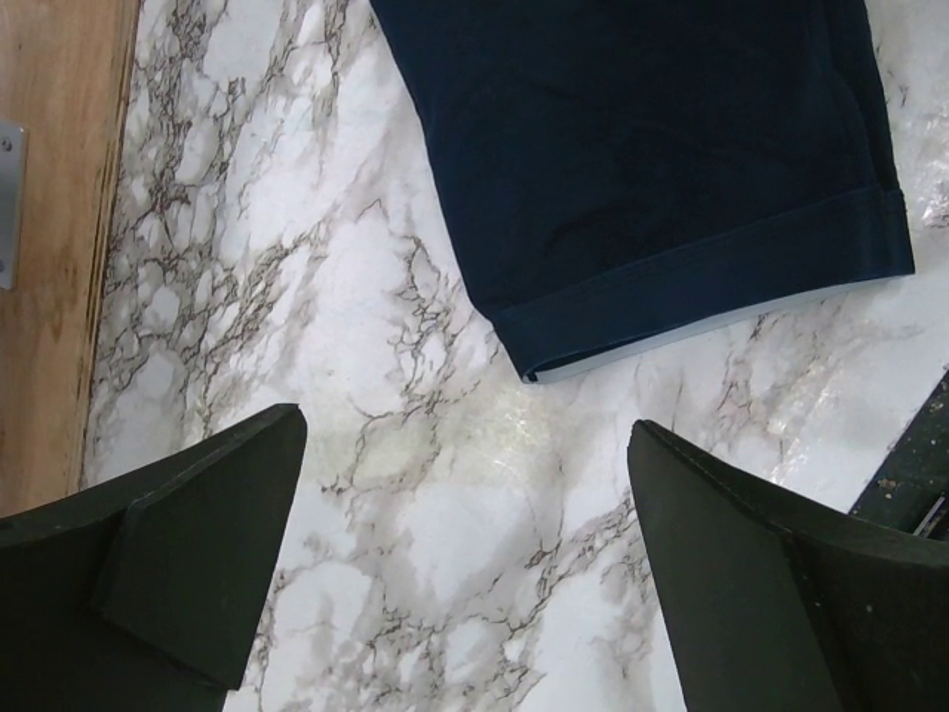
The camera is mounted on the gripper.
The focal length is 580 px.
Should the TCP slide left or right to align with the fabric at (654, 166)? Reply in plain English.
My answer: right.
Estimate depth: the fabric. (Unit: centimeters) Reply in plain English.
It's about 23.3cm away.
